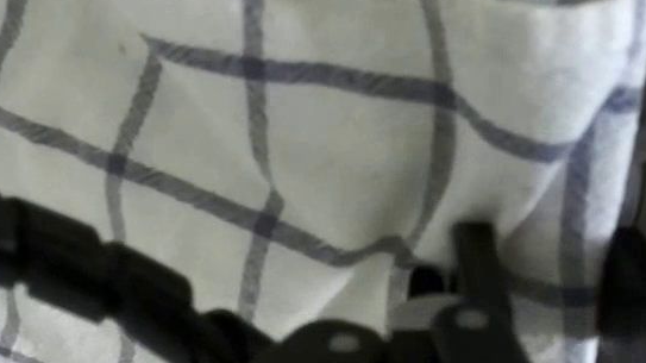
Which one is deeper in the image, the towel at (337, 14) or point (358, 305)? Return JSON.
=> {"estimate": "point (358, 305)"}
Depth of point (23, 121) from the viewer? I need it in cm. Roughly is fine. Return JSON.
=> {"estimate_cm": 21}
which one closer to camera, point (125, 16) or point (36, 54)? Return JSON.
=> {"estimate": "point (125, 16)"}
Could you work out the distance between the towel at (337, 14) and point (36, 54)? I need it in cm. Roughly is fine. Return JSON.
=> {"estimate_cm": 9}
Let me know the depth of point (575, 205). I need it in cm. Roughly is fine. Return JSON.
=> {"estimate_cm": 15}
